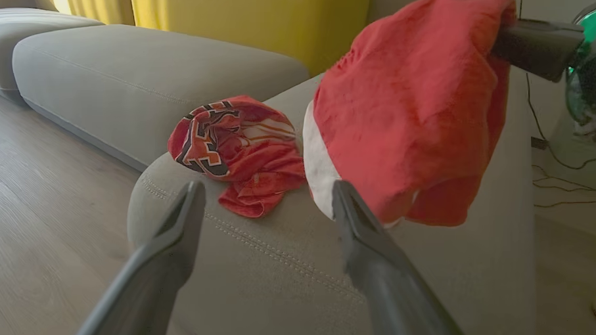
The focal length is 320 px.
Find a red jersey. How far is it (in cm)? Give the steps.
Position in the image: (236, 148)
Edge pixels: (197, 107), (287, 191)
Size in the image = √((287 − 197)² + (191 − 107)²) = 123 px
Physical size ≈ 16.5 cm
Distance = focal length × physical size / size in the image = 320 × 16.5 / 123 = 42.9 cm
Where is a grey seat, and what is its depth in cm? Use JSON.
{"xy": [265, 280], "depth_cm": 37.9}
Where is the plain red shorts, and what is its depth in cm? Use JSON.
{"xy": [417, 110], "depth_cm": 16.9}
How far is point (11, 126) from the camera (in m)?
1.401
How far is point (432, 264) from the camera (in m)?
0.348
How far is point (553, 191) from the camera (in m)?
1.101
